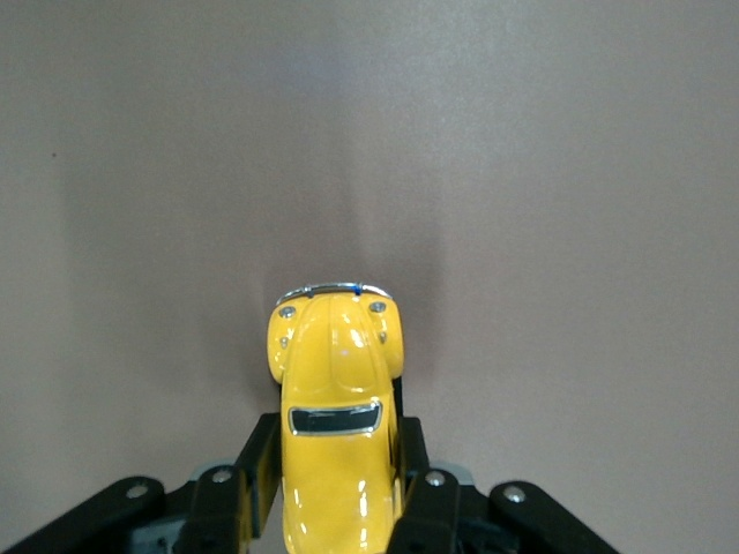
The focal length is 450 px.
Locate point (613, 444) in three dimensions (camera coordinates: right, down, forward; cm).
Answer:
(9.6, 6.6, 17.7)

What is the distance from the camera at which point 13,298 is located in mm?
170

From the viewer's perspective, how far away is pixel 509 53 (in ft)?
0.55

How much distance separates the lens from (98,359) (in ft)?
0.56

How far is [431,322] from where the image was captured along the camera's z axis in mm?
173

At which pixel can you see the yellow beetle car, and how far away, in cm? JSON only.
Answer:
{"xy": [335, 392], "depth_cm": 13.6}

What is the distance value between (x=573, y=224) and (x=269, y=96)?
0.12 m

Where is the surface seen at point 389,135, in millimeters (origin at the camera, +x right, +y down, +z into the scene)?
(7, -54, 168)

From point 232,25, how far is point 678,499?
0.25 m

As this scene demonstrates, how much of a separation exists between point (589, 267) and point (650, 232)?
27mm

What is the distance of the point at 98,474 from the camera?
17.4 centimetres

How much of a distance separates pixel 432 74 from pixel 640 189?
0.09 m

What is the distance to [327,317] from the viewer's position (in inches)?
5.50

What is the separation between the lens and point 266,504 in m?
0.13

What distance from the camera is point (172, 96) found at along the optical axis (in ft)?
0.55
